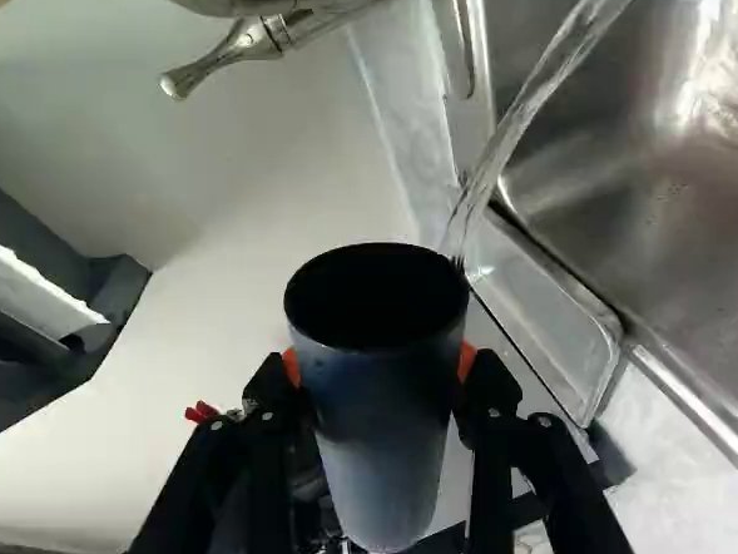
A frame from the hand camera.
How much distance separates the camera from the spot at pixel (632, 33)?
I'd say 11 inches.
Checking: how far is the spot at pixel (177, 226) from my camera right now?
Its depth is about 19 inches.
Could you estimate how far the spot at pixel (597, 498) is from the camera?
I'd estimate 3 inches.
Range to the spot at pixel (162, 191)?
Roughly 17 inches from the viewpoint.
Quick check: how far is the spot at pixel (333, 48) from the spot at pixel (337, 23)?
I get 5 inches.
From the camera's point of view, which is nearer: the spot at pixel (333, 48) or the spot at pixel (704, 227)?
The spot at pixel (704, 227) is closest.
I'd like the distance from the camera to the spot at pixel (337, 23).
Roughly 11 inches from the viewpoint.
